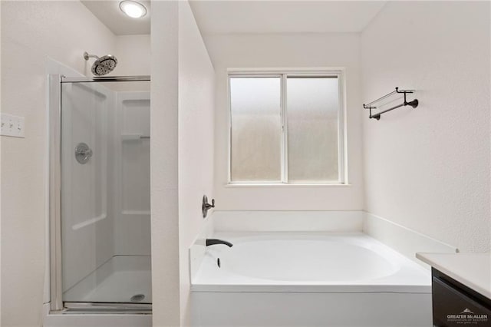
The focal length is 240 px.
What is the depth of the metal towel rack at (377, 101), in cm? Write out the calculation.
Endpoints: (363, 108), (415, 91)
Real size ~ 38.6 cm
Size in the image = sqrt((415 - 363)**2 + (108 - 91)**2) = 55 px
Distance from the camera = focal length * real size / size in the image = 240 * 38.6 / 55 = 168.4 cm
